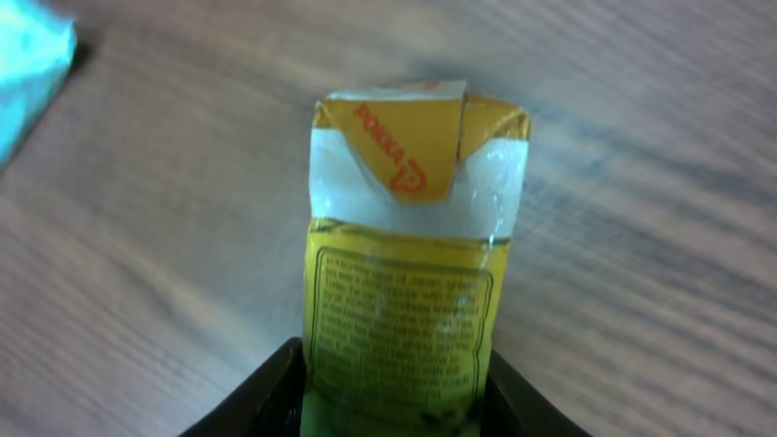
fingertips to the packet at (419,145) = 0.05 m.
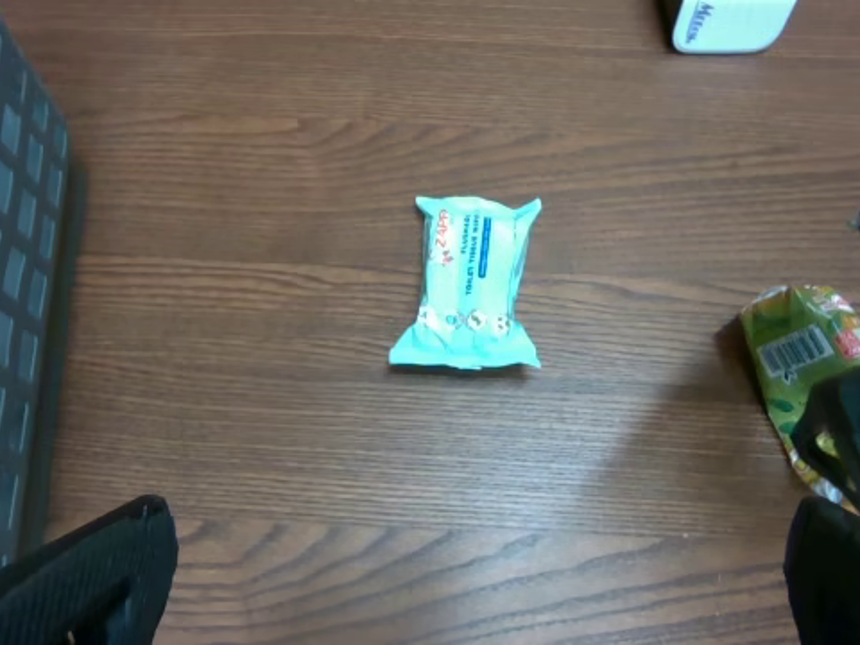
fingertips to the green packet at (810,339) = 0.30 m.
